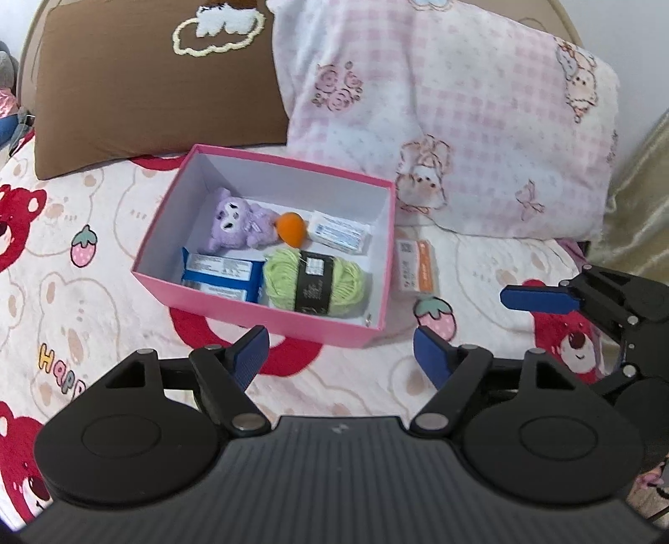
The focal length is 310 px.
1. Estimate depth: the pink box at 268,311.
About 308 mm
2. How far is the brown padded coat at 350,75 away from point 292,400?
I can't answer that: there isn't a brown padded coat in the photo.
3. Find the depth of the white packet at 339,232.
About 454 mm
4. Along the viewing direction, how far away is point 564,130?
About 391 mm
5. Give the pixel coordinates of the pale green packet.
I'd need a view that shows the pale green packet, and this one doesn't.
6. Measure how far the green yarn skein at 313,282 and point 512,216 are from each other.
About 368 mm
